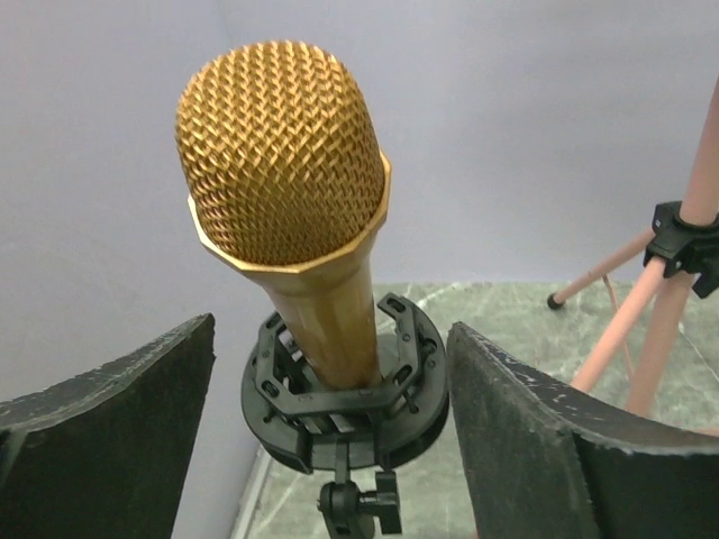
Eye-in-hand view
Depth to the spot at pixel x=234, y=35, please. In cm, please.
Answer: It's about 54.5 cm away.
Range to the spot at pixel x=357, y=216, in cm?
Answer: Maybe 11.1 cm.
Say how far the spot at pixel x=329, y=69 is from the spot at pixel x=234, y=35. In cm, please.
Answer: Straight line: 51.7 cm.
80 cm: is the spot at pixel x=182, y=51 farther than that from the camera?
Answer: nope
